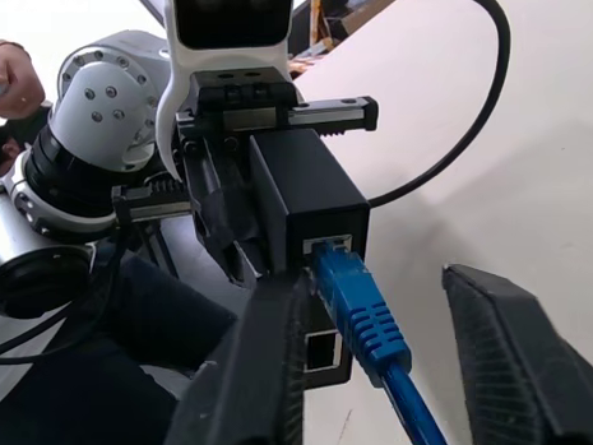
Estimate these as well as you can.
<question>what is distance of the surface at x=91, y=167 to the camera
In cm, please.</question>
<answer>28.0 centimeters</answer>
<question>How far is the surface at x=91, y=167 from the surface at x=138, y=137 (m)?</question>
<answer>0.034 meters</answer>
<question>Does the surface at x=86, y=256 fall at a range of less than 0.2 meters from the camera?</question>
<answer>no</answer>
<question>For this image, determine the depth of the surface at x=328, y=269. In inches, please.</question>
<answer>4.5 inches</answer>
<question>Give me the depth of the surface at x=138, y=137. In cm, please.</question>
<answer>27.1 centimeters</answer>
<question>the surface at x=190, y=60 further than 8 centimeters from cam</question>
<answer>yes</answer>
